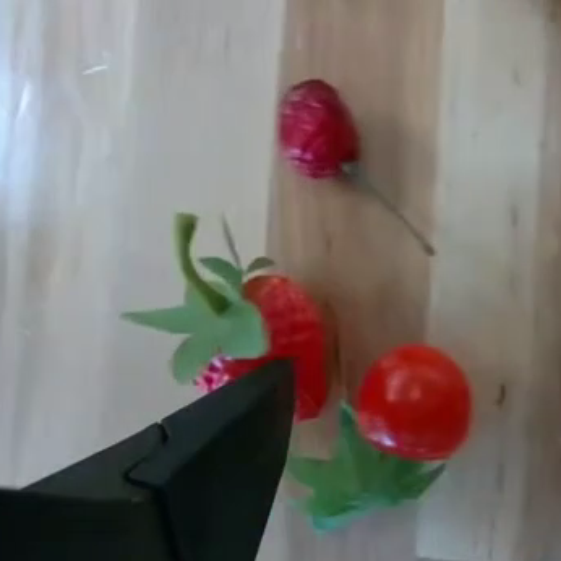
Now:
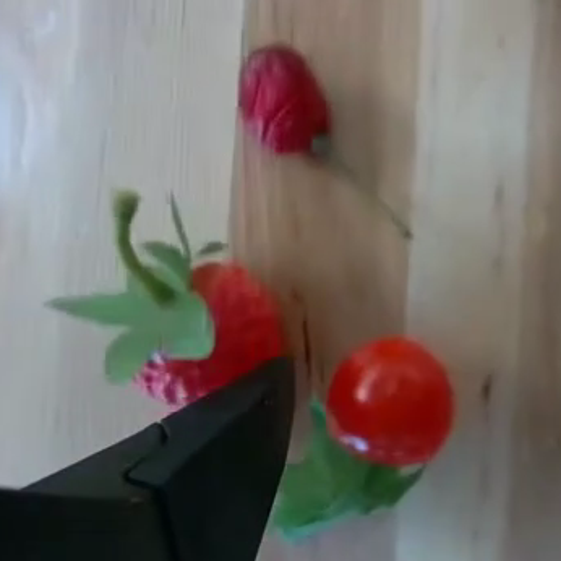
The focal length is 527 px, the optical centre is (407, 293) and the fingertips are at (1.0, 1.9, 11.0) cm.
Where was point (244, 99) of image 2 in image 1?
[281, 130]
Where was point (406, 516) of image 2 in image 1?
[427, 510]
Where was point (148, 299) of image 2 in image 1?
[207, 309]
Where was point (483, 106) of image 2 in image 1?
[500, 134]
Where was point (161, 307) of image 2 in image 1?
[218, 316]
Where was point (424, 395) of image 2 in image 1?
[445, 396]
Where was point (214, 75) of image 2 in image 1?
[252, 107]
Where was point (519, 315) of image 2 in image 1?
[532, 326]
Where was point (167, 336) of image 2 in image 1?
[224, 342]
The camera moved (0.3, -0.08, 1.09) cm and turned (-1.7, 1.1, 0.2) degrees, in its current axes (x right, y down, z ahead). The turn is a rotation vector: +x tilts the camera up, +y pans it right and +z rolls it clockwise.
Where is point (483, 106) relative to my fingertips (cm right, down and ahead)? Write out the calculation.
Same point in image 1: (500, 134)
Lens distortion: small, but the point shifts too little to triangulate reliably
Depth ~ 12.2 cm
Right of the camera = (x - centre x) * depth / focal length = (483 - 407) * 12.2 / 527 = 1.8 cm
Down from the camera = (y - centre y) * depth / focal length = (106 - 293) * 12.2 / 527 = -4.3 cm
Offset = (right, down, depth) - fingertips = (1.8, -4.3, 12.2) - (1.0, 1.9, 11.0) = (0.8, -6.2, 1.2) cm
Is that point where the fingertips would close? no
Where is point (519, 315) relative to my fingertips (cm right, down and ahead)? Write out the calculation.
Same point in image 1: (532, 326)
Lens distortion: small
With the camera's turn undone = (532, 326) rotated by (1.7, -1.1, -0.2) degrees = (521, 310)
Shift in y = 310 - 315 = -5 px, too small to triangulate
Depth ~ 11.9 cm
Right of the camera = (x - centre x) * depth / focal length = (519 - 407) * 11.9 / 527 = 2.5 cm
Down from the camera = (y - centre y) * depth / focal length = (315 - 293) * 11.9 / 527 = 0.5 cm
Offset = (right, down, depth) - fingertips = (2.5, 0.5, 11.9) - (1.0, 1.9, 11.0) = (1.5, -1.4, 0.9) cm
Is that point where the fingertips would close? maybe
